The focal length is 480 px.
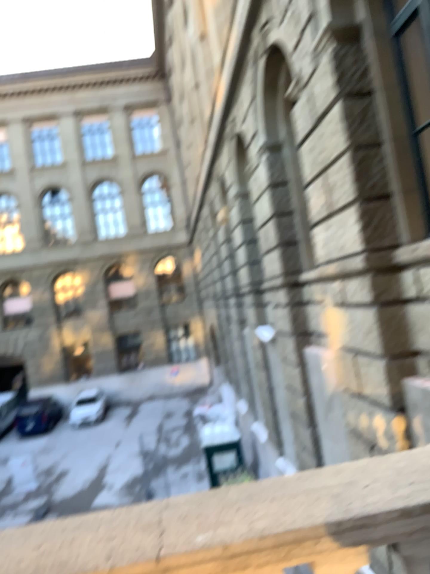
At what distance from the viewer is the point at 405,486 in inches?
47.2

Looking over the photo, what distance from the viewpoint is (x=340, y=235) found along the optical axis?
4957 mm

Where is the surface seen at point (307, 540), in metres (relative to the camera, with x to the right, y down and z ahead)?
(0.22, 0.61, 1.14)

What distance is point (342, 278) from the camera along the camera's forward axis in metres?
4.96

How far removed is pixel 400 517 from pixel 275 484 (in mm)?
320

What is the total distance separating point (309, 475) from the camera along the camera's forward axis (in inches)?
54.0

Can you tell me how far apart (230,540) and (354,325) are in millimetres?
4059

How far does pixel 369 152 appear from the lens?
475cm

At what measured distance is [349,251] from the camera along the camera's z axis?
4.81m

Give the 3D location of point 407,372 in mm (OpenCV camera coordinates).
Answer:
(1827, 862, 4562)

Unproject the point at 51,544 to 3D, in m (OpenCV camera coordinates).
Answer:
(-0.40, 0.65, 1.18)

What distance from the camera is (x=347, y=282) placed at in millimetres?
4891

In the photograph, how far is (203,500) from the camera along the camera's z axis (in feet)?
4.40

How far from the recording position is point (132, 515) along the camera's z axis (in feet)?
4.36
